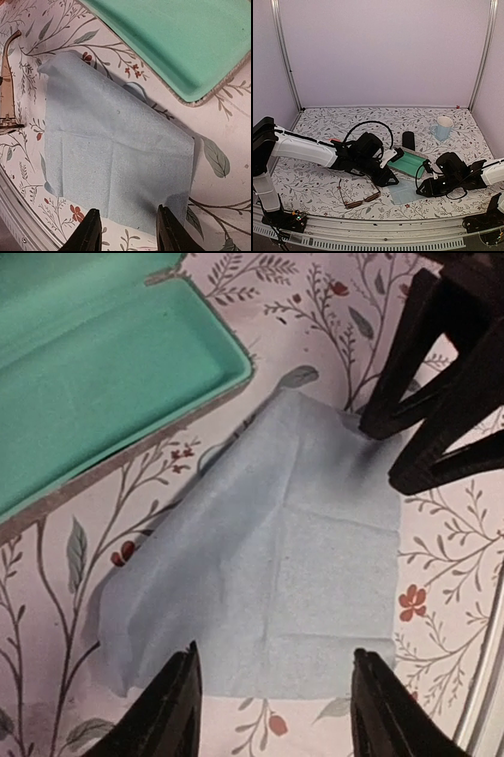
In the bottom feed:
1. Sideways, where's the cloth at (278, 541) compared to the fingertips? Use a full sentence.
The lateral shift required before the jaws line up with the cloth at (278, 541) is 0.1 cm right.
2. In the image seen by the wrist camera, must the arm shift upward or downward to aim at the case at (52, 386)? Use a full sentence.
In this camera frame, the fingers aim at the case at (52, 386) once they move up.
3. Along the approach axis only, how far from the fingertips to the case at (52, 386)? Use a full sentence.
Along the gripper's pointing direction, the case at (52, 386) lies ahead of the fingertips by 9.1 cm.
4. how much do we shift the wrist sideways to center the fingers on the case at (52, 386)
Use a full sentence.
To be in line with the case at (52, 386), the fingertips should slide 9.5 cm left.
